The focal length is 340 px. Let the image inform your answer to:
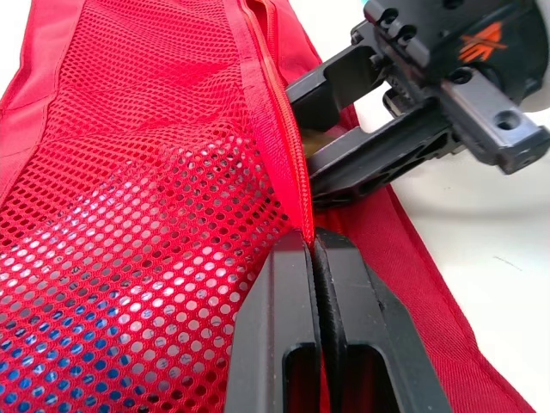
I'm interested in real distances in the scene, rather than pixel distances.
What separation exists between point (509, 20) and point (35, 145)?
187mm

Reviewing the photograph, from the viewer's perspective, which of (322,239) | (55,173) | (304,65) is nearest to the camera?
(322,239)

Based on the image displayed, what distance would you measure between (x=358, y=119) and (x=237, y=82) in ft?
0.203

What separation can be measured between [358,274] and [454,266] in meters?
0.074

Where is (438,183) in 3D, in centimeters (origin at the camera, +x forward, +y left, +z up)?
(14.3, -6.9, 1.0)

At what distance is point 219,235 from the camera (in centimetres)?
11.0

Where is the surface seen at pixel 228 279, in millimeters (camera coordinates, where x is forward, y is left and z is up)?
(101, 14, -22)

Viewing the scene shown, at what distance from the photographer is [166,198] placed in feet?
0.395

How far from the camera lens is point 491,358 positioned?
104 millimetres

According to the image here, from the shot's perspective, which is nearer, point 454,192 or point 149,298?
point 149,298

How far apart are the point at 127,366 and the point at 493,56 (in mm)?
135

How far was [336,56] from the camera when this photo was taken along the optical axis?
0.426 feet

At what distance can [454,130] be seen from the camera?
0.103 m

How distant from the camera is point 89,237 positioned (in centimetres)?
11.7

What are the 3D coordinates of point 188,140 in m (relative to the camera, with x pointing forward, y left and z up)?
(0.134, 0.035, 0.026)

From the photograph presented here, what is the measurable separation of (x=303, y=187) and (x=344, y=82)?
0.060m

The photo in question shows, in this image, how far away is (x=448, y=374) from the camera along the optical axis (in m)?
0.105

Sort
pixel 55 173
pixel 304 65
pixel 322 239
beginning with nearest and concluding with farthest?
pixel 322 239
pixel 55 173
pixel 304 65

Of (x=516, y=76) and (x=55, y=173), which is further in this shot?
(x=55, y=173)

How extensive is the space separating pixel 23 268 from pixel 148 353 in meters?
0.058

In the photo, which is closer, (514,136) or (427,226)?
(514,136)

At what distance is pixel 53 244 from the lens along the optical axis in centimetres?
11.7

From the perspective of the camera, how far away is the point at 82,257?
0.112m
